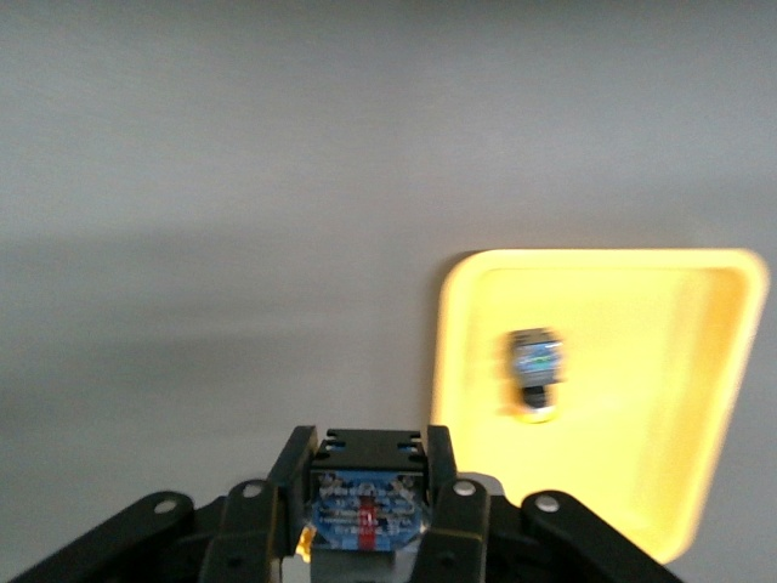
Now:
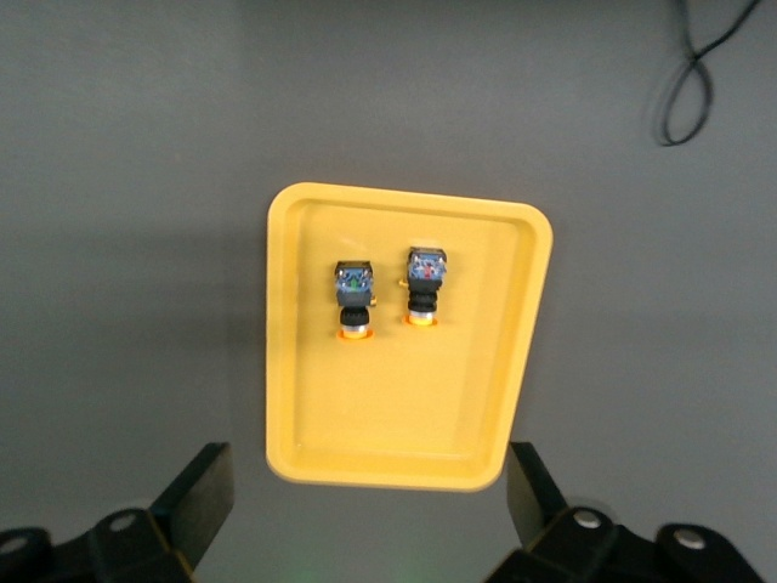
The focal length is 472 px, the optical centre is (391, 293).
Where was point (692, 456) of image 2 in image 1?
out of view
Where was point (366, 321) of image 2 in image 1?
[546, 399]
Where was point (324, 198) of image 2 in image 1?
[508, 266]
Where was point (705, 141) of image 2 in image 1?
out of view
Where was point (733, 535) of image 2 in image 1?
out of view
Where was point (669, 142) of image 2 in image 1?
out of view
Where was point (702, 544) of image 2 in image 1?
on the gripper
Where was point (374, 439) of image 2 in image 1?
hidden
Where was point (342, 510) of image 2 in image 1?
out of view
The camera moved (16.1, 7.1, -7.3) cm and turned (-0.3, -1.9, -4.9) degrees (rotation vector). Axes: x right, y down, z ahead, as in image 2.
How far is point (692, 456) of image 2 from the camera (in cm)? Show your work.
Match in image 1: out of view, so can't triangulate
Depth by eye ≈ 57.4 cm
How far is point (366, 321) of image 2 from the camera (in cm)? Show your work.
Match in image 1: (546, 399)
Lens distortion: small
Corrected for the turn = (546, 399) rotated by (0.3, 1.9, 4.9) degrees = (554, 411)
Parallax in x = 554 - 366 = 188 px
Pixels from centre = 554 - 391 = 163 px
Depth = (focal length * move right - pixels from centre * move ahead) / parallax = (472 * 16.1 - 163 * (-7.3)) / 188 = (7599.2 - (-1189.9)) / 188 = 8789.1 / 188 = 46.8 cm
